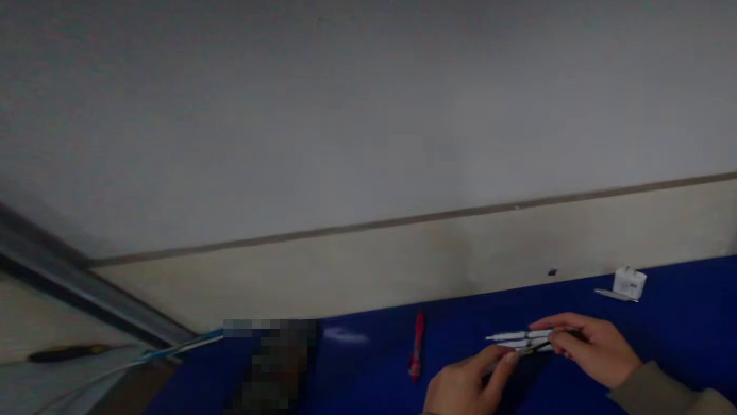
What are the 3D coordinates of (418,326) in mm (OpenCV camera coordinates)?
(60, 220, 484)

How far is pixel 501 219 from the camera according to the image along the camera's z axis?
0.431 metres

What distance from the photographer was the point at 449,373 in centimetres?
32.0

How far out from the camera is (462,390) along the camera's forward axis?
0.971ft

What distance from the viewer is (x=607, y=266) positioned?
0.442 metres

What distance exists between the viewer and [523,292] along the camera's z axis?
48.9cm

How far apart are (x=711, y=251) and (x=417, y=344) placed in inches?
19.50

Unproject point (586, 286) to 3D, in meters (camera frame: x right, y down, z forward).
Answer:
(0.321, 0.157, 0.453)

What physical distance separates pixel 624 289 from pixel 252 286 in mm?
537

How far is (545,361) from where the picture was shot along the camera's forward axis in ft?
1.116

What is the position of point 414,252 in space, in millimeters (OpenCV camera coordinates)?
(57, 79, 488)

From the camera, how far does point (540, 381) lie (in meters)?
0.321

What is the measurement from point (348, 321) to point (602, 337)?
38.3cm

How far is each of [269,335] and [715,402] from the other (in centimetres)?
52.6

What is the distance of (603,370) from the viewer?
246mm

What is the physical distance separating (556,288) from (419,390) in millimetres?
269

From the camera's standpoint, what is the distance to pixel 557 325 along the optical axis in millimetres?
322
